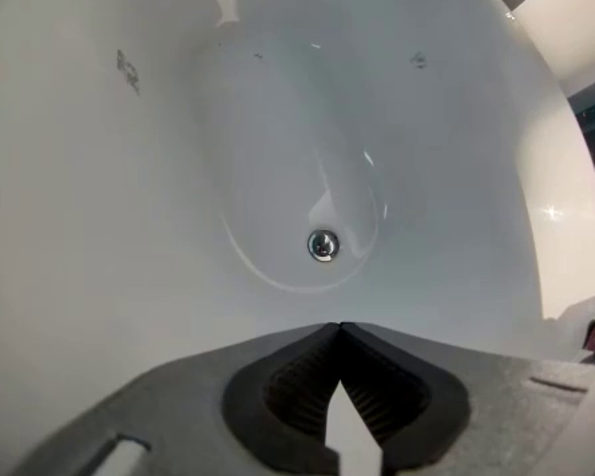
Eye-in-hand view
**Question:** Please report the distance between the lens and point (x=400, y=175).
**Answer:** Point (x=400, y=175) appears at a camera distance of 39.6 centimeters.

**Question:** depth of point (x=448, y=360)
**Answer:** Point (x=448, y=360) appears at a camera distance of 5.3 centimeters.

**Question:** depth from camera for point (x=286, y=133)
**Answer:** The estimated depth of point (x=286, y=133) from the camera is 43.2 centimeters.

**Question:** For this image, determine the depth of point (x=523, y=211).
**Answer:** Along the camera's viewing axis, point (x=523, y=211) is 20.1 centimeters out.

**Question:** Say the depth of point (x=210, y=162).
**Answer:** In camera coordinates, point (x=210, y=162) has a depth of 39.6 centimeters.

**Question:** Does the camera see point (x=408, y=147) from a shorter distance than point (x=511, y=266)? Return a boolean.
**Answer:** False

